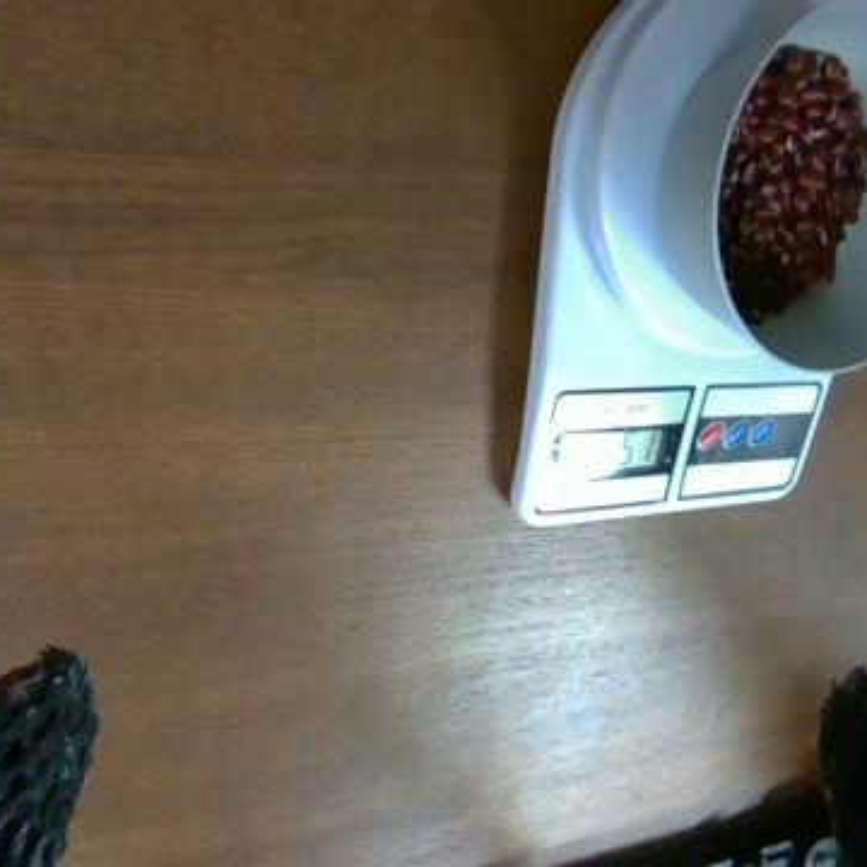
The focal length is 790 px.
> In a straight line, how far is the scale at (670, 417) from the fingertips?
254 millimeters.
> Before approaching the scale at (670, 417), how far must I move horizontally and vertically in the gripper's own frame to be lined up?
Right by 85 millimeters, then down by 67 millimeters.
